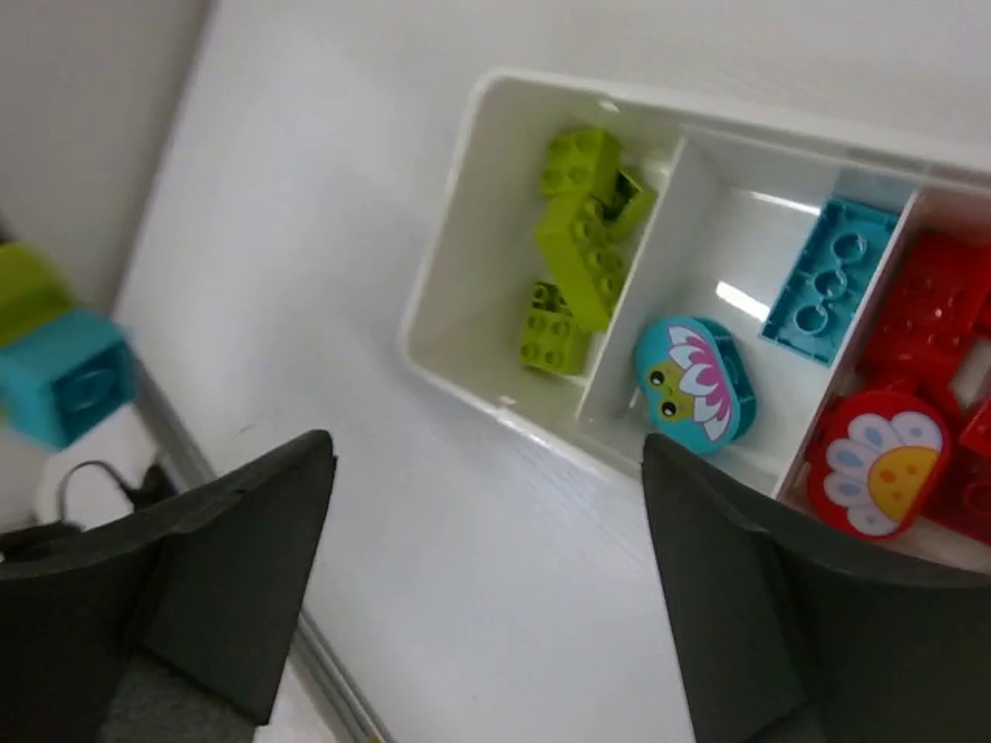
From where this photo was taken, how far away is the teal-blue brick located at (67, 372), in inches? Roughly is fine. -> about 7 in
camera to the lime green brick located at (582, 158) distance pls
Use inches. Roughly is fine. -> about 11 in
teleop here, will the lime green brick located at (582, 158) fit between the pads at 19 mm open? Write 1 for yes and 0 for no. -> 0
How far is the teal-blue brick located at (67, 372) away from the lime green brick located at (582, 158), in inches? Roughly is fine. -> about 9 in
